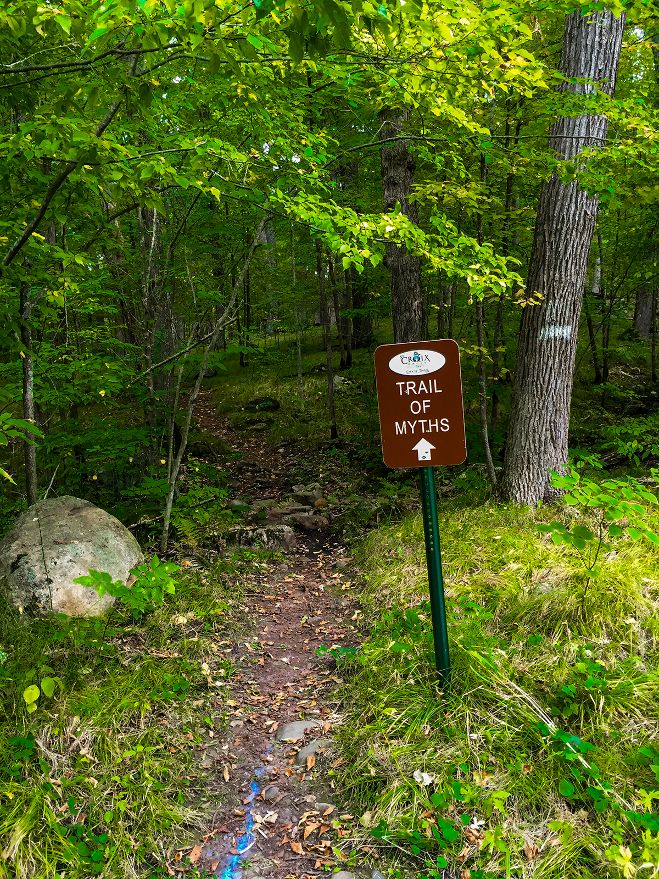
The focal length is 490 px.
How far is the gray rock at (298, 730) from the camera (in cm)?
359.6
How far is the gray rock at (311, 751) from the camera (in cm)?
337.1
